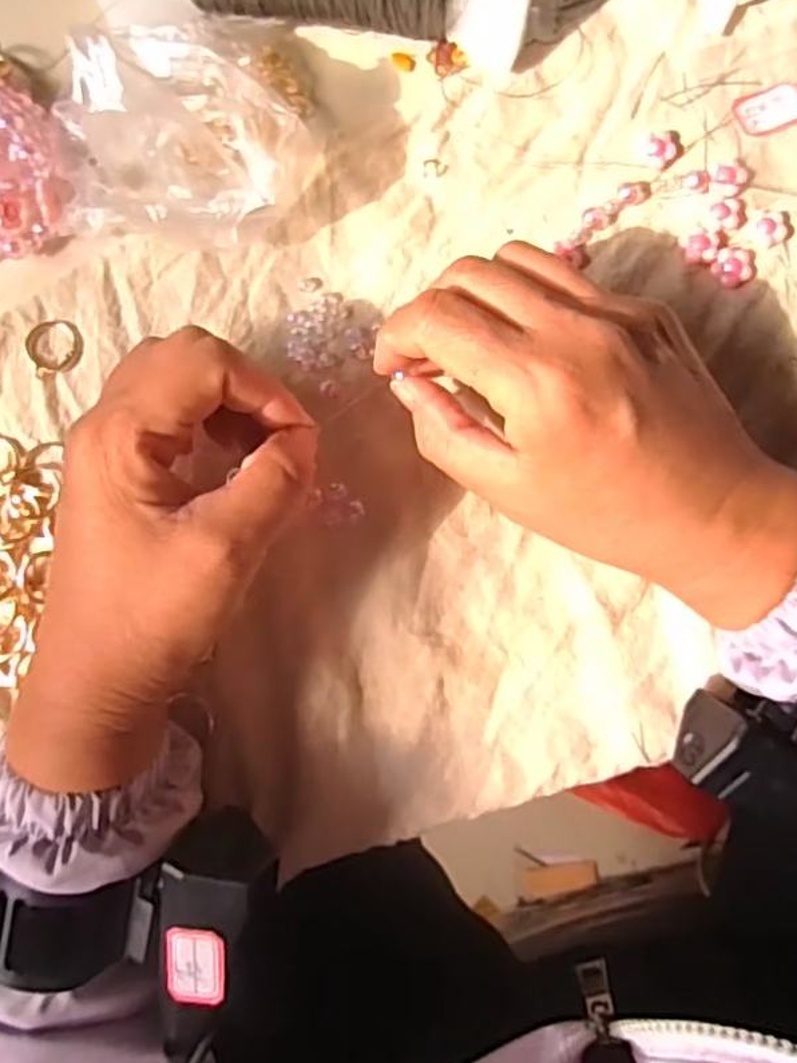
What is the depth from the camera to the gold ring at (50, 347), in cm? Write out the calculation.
Edges: (24, 347), (84, 347)
Actual span across the view ≈ 2.5 cm
Apparent span = 84 − 24 = 60 px
Focal length ≈ 790 px
Distance from the camera = focal length × actual span ÷ apparent span = 790 × 2.5 ÷ 60 = 32.9 cm
